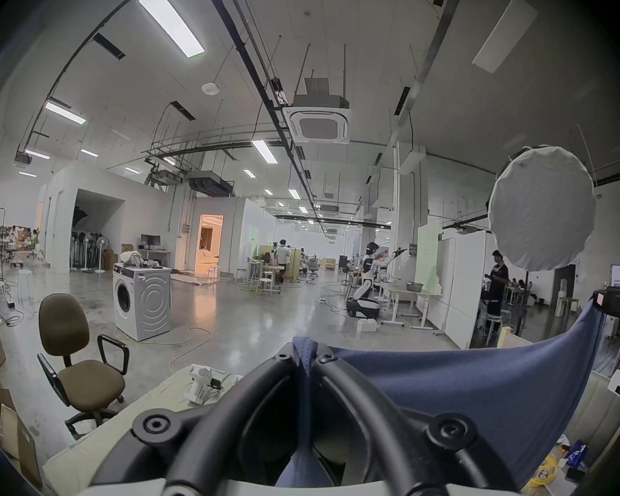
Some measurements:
- point <360, 277> camera depth: 4.5 m
- line length point <366, 257> to point <324, 241>: 3.1 m
- nearer of point <432, 224> and point <366, 257>: point <432, 224>
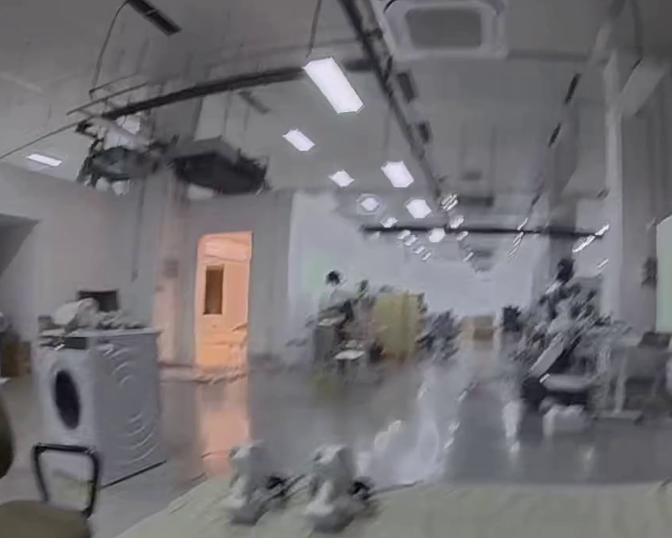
- point <259, 423> camera depth: 3.9 m
- line length point <314, 416> to point <475, 177>: 5.6 m
- nearer of point <492, 258> and point <210, 424>: point <210, 424>
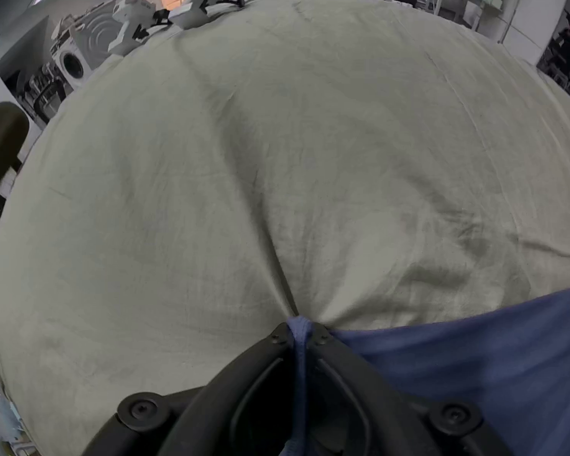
- point <156, 89> camera depth: 0.2 m
- line length point <361, 112> to point <248, 224>: 0.1 m
- nearer of point <361, 112> and point <248, 224>: point <248, 224>
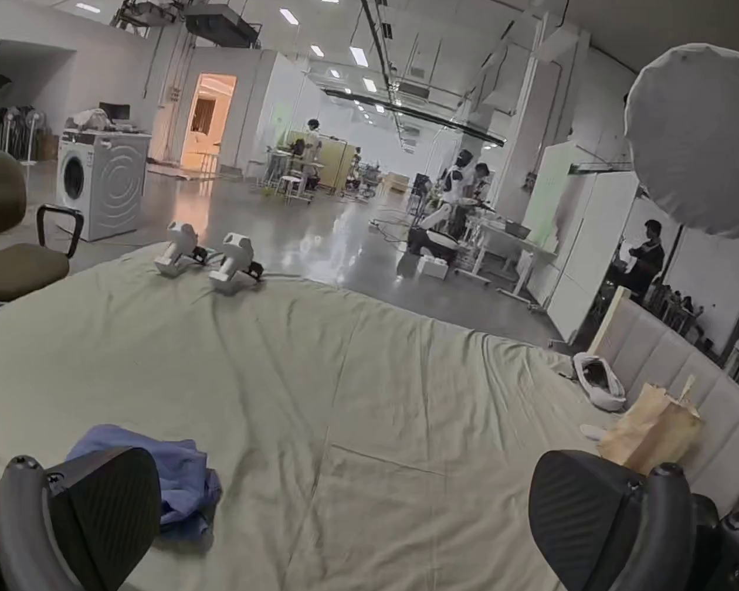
- point <275, 251> camera depth: 3.0 m
- line length point <178, 356> to point <85, 355>: 0.2 m
- nearer of point <189, 260> and point <85, 355>: point <85, 355>
